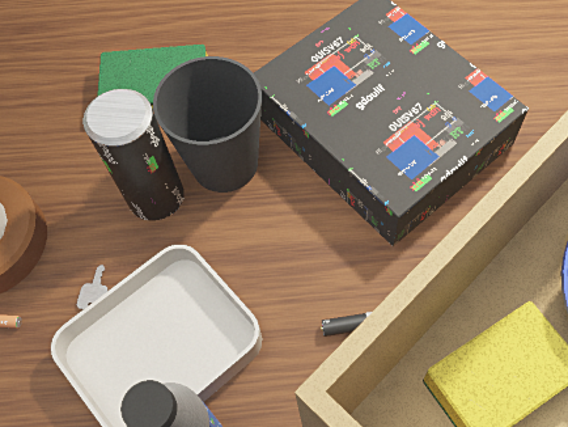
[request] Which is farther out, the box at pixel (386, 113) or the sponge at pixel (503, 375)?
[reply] The box.
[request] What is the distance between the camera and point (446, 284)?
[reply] About 47.2 centimetres.
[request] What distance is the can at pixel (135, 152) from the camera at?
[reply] About 53.0 centimetres.
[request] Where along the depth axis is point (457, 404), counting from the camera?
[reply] About 49.9 centimetres.
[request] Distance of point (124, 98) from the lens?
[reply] About 53.1 centimetres.
